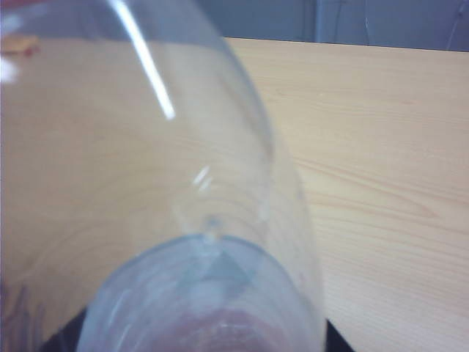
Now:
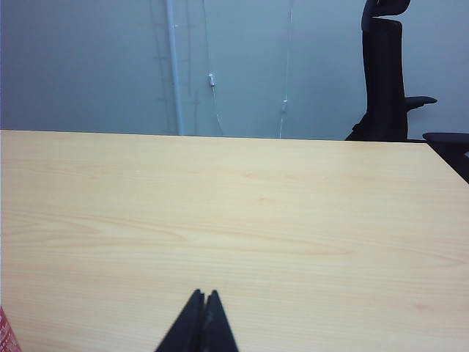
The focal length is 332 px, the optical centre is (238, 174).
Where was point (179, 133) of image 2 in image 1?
[317, 39]
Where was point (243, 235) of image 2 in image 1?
out of view
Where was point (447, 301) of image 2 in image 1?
out of view
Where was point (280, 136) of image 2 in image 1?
[447, 47]
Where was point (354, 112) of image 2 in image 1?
out of view
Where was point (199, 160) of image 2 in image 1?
[405, 82]
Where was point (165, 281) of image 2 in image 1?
[429, 288]
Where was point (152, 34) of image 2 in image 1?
out of view
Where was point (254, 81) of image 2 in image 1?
out of view
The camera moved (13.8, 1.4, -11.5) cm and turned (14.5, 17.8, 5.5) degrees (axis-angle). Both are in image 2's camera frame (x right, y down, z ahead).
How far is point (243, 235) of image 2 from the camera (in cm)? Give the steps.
Same point in image 1: out of view, so can't triangulate
Depth ≈ 40.9 cm
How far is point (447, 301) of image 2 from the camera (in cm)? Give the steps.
Same point in image 1: out of view, so can't triangulate
Depth ≈ 30.8 cm
